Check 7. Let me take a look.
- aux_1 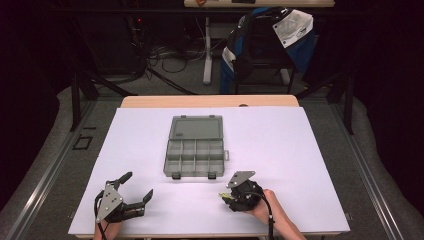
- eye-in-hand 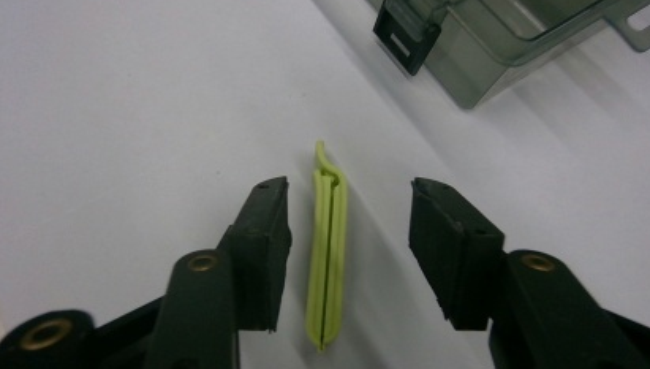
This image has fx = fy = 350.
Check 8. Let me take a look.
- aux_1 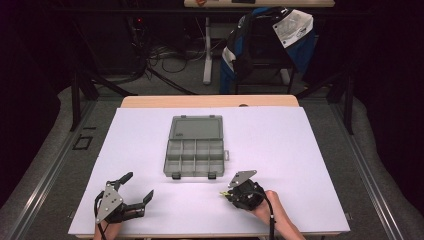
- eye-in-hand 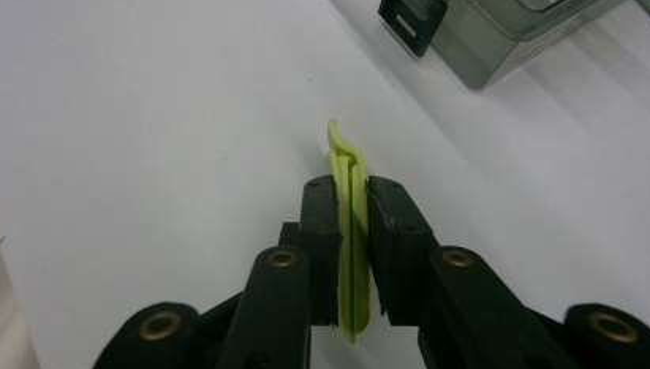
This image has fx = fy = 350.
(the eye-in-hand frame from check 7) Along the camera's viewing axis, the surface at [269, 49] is 14.7 cm out.
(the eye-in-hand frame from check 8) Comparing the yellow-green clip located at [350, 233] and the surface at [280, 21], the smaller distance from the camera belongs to the yellow-green clip located at [350, 233].
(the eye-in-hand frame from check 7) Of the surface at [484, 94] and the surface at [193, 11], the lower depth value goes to the surface at [484, 94].
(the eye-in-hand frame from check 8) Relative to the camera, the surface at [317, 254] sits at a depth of 7.0 cm.
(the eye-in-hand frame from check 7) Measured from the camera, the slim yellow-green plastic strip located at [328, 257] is 11.4 cm away.
